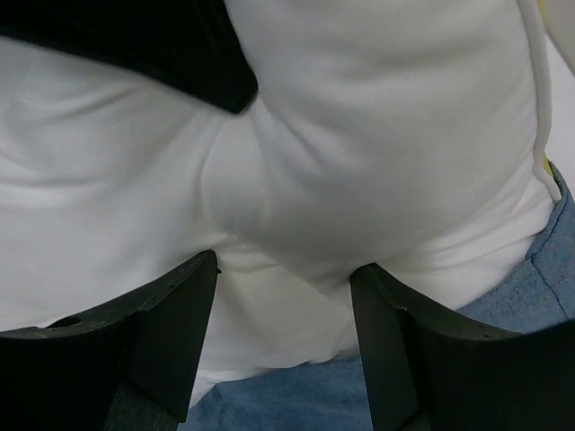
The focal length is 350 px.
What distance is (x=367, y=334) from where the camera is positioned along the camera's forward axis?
113mm

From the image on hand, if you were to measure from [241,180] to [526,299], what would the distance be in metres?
0.138

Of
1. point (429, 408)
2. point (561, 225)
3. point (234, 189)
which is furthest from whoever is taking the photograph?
point (561, 225)

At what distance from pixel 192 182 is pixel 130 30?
0.169 feet

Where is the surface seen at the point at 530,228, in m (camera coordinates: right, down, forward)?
(0.101, 0.007, 0.150)

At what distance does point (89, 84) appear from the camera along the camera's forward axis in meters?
0.100

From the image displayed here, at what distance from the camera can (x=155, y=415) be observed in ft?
0.285

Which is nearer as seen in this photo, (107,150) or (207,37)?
(207,37)

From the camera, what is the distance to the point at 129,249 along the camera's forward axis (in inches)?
5.28

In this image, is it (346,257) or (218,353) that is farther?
(218,353)

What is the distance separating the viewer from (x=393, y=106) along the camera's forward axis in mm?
99

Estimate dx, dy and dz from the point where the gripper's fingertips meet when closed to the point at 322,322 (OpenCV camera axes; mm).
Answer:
(18, 32, 14)

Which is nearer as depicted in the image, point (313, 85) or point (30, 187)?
point (313, 85)

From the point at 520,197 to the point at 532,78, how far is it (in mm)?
50

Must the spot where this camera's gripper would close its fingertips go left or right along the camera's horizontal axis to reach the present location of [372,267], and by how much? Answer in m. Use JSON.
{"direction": "right", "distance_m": 0.032}

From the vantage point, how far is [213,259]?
0.140 metres

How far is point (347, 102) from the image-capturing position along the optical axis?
96 mm

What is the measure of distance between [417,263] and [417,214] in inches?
1.12

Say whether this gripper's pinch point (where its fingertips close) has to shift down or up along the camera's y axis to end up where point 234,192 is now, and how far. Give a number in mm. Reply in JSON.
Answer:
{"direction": "up", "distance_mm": 26}

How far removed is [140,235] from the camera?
0.428ft

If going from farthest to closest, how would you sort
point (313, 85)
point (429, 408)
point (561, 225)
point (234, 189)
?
point (561, 225) → point (234, 189) → point (313, 85) → point (429, 408)

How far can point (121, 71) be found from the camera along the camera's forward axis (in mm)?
96

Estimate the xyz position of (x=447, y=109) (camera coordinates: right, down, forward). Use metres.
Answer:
(0.046, -0.031, 0.105)

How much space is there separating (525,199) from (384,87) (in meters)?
0.091

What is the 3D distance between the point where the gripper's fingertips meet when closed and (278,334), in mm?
41

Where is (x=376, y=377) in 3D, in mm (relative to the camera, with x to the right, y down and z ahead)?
(23, 47, 100)
